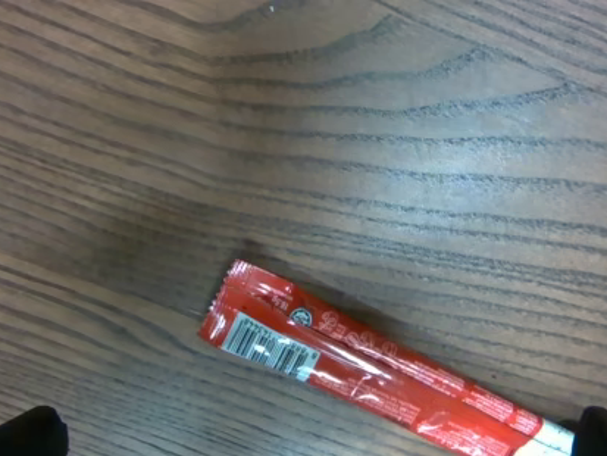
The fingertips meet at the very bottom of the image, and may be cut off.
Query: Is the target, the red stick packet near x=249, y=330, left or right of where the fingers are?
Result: Left.
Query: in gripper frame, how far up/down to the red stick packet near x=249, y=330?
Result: Down by 22 millimetres.
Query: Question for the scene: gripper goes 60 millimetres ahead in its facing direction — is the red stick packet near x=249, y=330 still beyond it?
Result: yes
